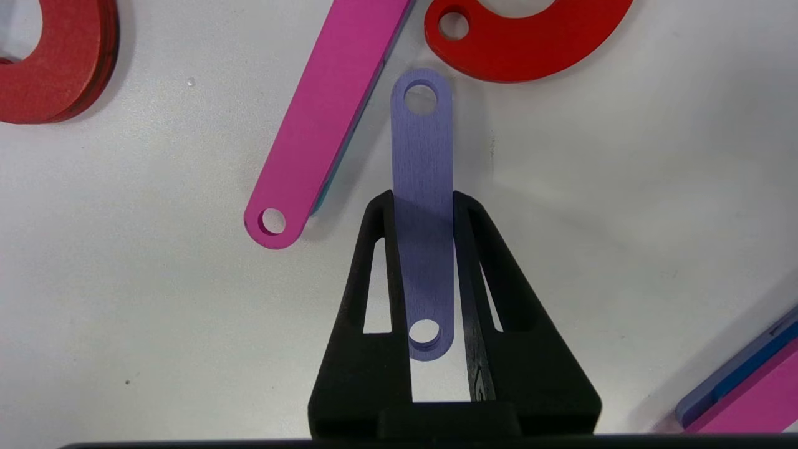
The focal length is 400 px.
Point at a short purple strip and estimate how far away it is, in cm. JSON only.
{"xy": [421, 144], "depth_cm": 11.9}
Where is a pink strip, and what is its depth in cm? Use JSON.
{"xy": [330, 112], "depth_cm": 12.6}
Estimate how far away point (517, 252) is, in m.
0.142
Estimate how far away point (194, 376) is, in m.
0.167
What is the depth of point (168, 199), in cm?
15.0
